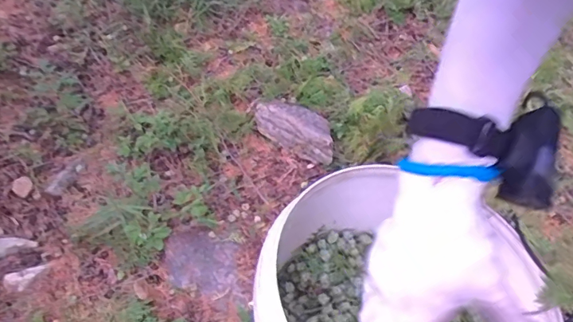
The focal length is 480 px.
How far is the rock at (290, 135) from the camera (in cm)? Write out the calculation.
Edges: (254, 106), (333, 148)
Actual size ≈ 19.1 cm
Size in the image = √((333 - 254)² + (148 - 106)²) = 89 px
Depth = focal length × actual size / size in the image = 480 × 19.1 / 89 = 103.0 cm
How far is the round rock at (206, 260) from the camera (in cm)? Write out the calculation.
Edges: (165, 264), (236, 264)
Actual size ≈ 12.4 cm
Size in the image = 236 - 165 = 71 px
Depth = focal length × actual size / size in the image = 480 × 12.4 / 71 = 83.8 cm
